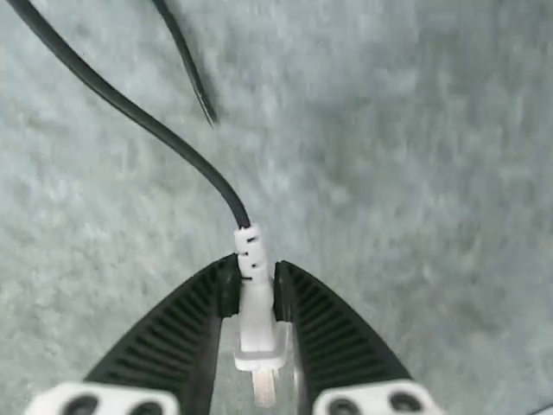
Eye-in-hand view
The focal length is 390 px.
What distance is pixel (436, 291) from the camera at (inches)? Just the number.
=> 7.2
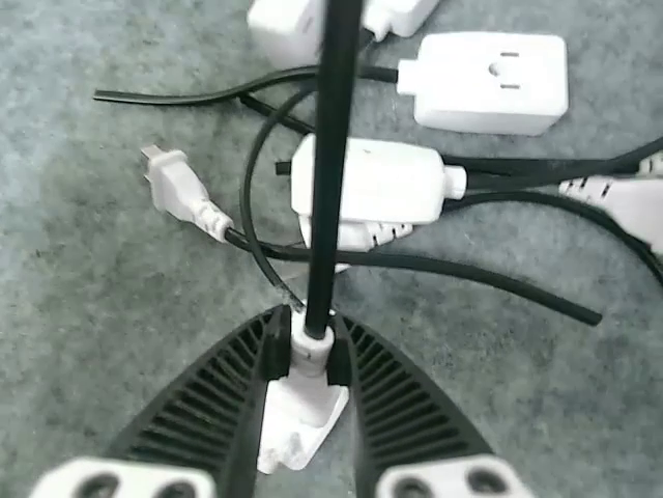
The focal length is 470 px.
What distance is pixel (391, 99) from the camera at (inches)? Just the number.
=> 7.3
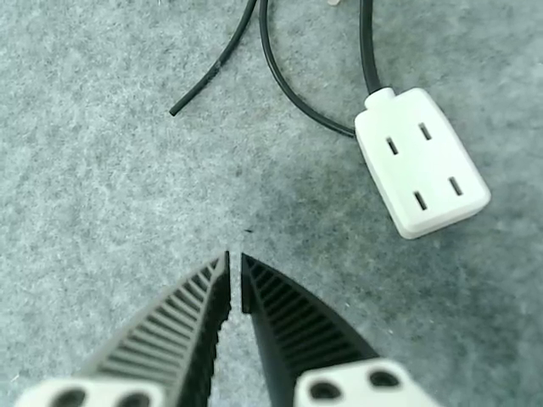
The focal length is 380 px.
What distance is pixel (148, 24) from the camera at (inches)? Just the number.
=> 7.7
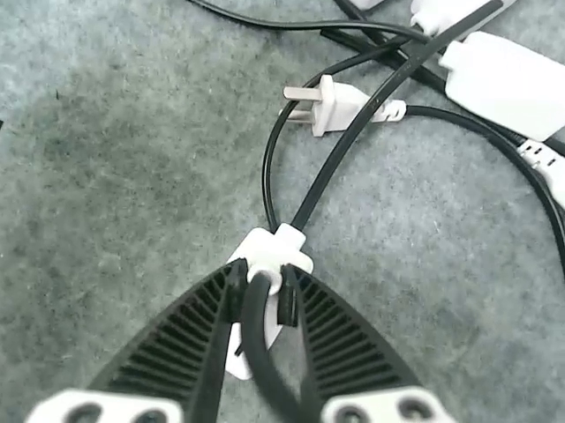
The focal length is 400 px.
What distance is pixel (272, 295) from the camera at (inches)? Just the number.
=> 4.9
